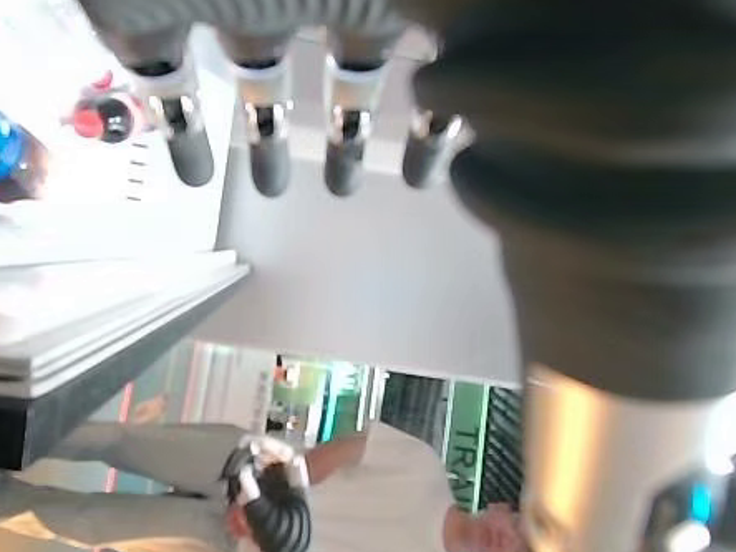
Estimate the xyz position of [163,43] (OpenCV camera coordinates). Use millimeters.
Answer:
(-38, -42, 98)

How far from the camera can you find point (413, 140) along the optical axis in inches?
6.46

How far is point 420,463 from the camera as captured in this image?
1120mm

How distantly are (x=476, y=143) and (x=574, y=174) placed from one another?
0.014 meters

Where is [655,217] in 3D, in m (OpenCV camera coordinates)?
(0.033, -0.006, 0.064)

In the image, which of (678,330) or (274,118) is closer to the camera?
(678,330)

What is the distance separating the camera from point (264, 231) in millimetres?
716

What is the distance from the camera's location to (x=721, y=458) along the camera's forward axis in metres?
0.110

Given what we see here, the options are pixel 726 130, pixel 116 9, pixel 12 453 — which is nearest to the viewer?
pixel 726 130

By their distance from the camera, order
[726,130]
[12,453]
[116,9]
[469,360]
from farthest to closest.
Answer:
1. [469,360]
2. [12,453]
3. [116,9]
4. [726,130]

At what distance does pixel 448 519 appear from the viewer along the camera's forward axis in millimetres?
1089

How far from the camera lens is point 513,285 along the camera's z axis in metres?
0.084

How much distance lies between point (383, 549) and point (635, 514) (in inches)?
43.19

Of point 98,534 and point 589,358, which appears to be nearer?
point 589,358

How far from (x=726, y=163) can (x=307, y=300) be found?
667 millimetres

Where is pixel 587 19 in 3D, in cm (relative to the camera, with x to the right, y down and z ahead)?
(2.2, -2.5, 5.8)

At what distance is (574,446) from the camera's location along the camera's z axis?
10.2 centimetres

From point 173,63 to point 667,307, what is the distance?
10.1cm

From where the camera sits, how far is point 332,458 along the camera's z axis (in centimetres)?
111.5

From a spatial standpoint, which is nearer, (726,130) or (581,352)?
(726,130)

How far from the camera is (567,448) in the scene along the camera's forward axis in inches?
4.06

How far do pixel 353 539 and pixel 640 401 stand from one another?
3.701ft

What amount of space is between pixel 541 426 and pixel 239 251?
25.40 inches
